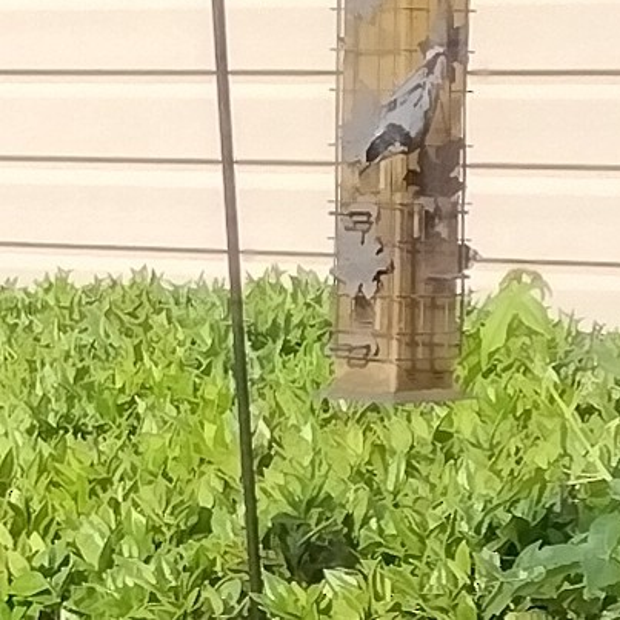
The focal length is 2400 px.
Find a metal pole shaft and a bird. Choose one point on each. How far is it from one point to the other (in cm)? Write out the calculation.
Metal pole shaft: pixel (222, 13), depth: about 227.2 cm
Bird: pixel (408, 111), depth: about 213.6 cm
Offset in the image plane: about 19.8 cm
Depth offset = 227.2 - 213.6 = 13.6 cm
Straight-line distance = sqrt(offset in the image plane^2 + depth offset^2) = sqrt(19.8^2 + 13.6^2) = 24.0 cm
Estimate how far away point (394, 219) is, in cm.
212.7
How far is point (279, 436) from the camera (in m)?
2.196
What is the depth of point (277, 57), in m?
2.271
